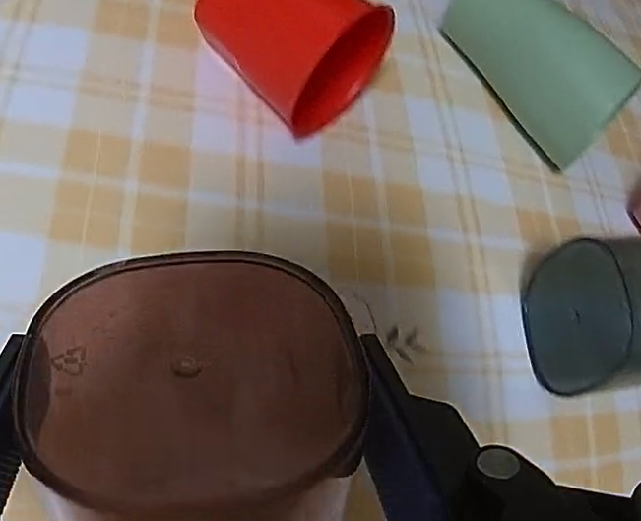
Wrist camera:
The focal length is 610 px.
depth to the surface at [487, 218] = 28.4 cm
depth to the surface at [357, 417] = 10.4 cm
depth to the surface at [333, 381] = 10.7 cm
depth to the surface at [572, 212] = 31.4 cm
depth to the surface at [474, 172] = 29.3 cm
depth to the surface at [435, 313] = 24.8 cm
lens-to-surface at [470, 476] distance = 8.2 cm
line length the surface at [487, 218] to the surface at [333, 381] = 19.7 cm
